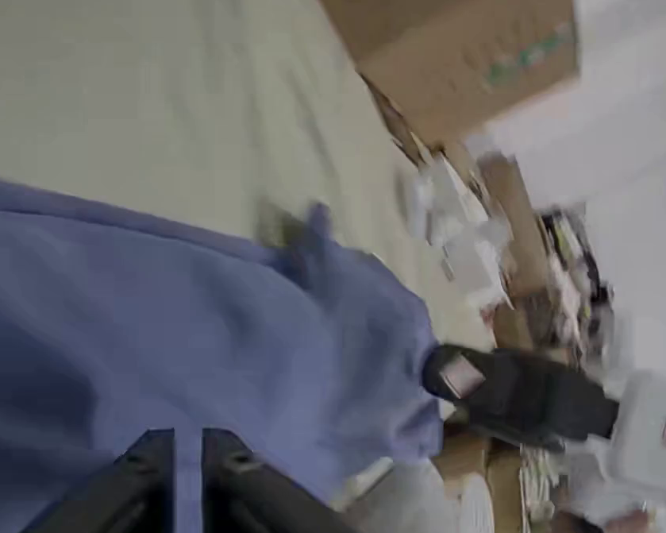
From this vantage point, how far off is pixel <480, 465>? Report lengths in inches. 40.5 inches.
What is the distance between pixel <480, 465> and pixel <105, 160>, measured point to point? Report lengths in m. 1.108 meters.
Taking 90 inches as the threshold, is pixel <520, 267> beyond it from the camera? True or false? False.
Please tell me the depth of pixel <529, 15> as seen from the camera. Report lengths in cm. 78.1 centimeters.
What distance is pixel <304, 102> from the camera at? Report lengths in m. 0.456 meters.
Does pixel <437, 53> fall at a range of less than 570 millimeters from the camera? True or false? False.
